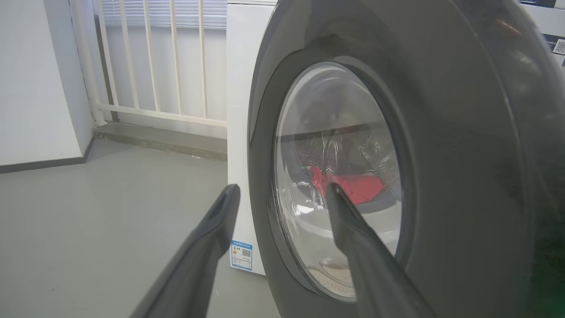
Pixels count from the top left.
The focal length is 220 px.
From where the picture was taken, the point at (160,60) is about 1.36 metres away.
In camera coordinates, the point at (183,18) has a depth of 1.22 metres.
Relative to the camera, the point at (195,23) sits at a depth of 1.22 metres.
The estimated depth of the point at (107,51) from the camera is 1.38 metres.
